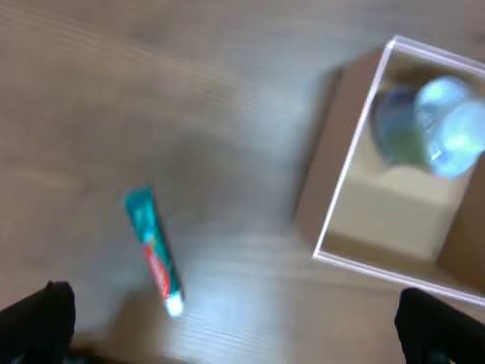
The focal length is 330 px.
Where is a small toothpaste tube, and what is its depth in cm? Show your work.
Position in the image: (139, 200)
Opposite edges: (135, 190), (176, 315)
Apparent size = sqrt((176 - 135)^2 + (315 - 190)^2) = 132 px
Real size: about 15.4 cm
Depth = focal length * real size / apparent size = 330 * 15.4 / 132 = 38.5 cm
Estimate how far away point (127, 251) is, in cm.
38.2
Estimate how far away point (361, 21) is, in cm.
35.1
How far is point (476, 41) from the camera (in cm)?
35.8
